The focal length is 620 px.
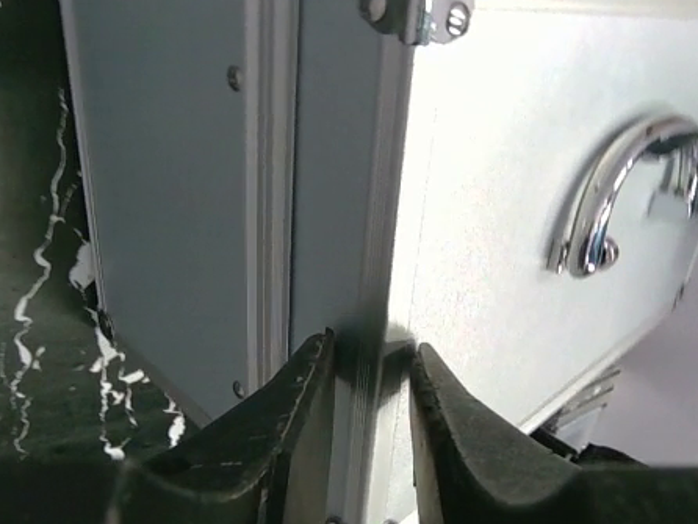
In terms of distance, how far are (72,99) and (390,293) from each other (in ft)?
0.485

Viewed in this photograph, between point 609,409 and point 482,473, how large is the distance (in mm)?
933

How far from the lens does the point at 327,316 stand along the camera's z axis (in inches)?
5.75

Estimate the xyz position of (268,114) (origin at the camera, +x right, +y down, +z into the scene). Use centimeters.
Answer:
(-1.9, -3.4, 14.4)

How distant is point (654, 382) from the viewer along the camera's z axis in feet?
2.795

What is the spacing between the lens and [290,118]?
0.139m

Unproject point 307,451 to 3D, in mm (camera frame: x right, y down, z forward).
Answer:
(-6, 29, 93)

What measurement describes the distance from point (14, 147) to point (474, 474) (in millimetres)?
209

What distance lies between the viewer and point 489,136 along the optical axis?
139mm

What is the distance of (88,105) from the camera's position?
210 millimetres

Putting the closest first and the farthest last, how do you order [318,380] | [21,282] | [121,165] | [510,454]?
[510,454] → [318,380] → [121,165] → [21,282]

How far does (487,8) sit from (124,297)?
0.171m

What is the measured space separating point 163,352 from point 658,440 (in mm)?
845

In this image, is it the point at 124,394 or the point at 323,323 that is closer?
the point at 323,323

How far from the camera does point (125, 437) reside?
30.0 centimetres

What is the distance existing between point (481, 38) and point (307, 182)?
4.9cm

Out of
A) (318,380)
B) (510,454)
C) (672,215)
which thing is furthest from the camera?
(672,215)

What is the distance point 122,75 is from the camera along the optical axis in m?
0.188

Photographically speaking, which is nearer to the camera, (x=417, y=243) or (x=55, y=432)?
(x=417, y=243)

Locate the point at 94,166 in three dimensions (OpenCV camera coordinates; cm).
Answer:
(-9.0, -3.4, 22.0)

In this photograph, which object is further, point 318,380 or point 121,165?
point 121,165

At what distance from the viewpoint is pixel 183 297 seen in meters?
0.197

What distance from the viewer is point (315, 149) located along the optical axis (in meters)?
0.136
